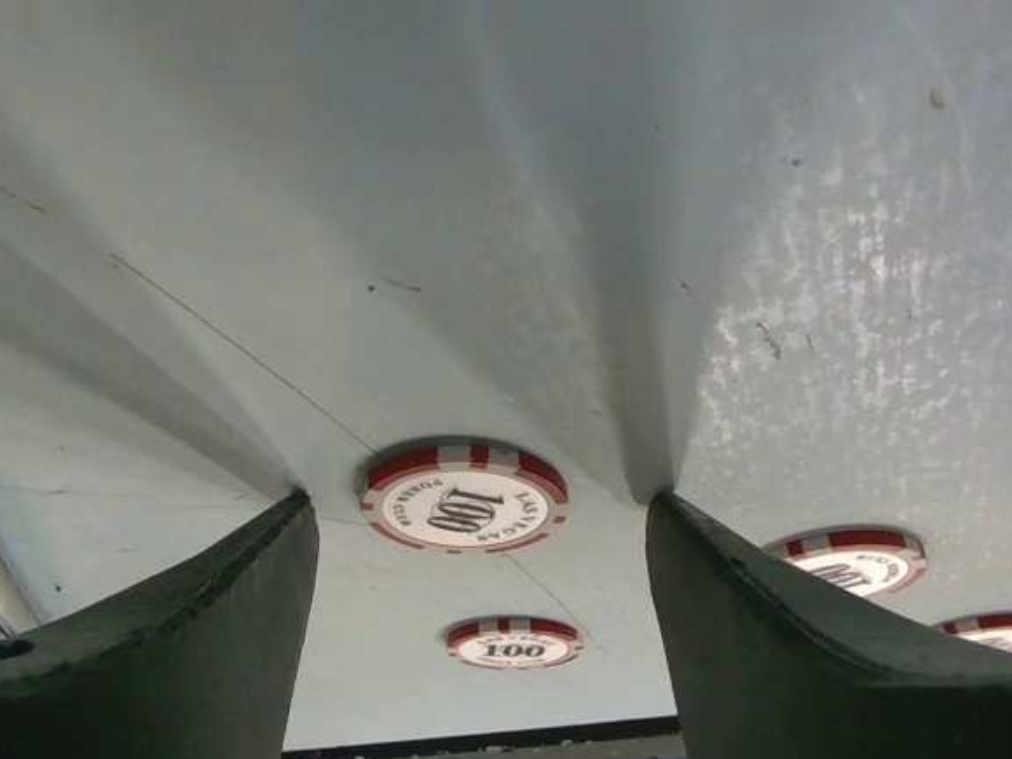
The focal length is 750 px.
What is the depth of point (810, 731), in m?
0.074
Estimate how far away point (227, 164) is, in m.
0.082
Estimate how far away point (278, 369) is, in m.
0.112
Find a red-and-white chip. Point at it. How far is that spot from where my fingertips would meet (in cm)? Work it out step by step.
Where the fingertips would meet: at (478, 510), depth ≈ 14.9 cm
Red-and-white chip: at (458, 498), depth ≈ 14.0 cm
Forward = object depth - fingertip depth = 14.0 - 14.9 = -0.9 cm
Right of the fingertips ≈ -0.4 cm
Down from the fingertips ≈ -0.3 cm
Straight-line distance = sqrt(forward^2 + right^2 + down^2) = sqrt((-0.9)^2 + (-0.4)^2 + (-0.3)^2) = 1.0 cm
